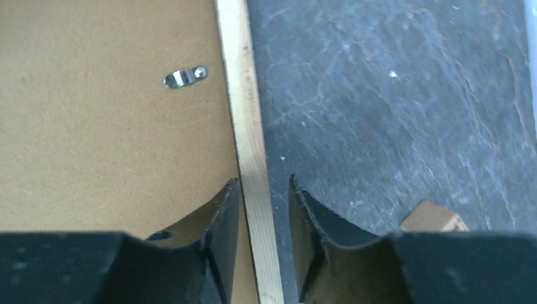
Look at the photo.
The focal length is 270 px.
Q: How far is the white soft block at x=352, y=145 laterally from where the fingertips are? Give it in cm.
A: No white soft block visible.
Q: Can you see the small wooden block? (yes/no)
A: Yes.
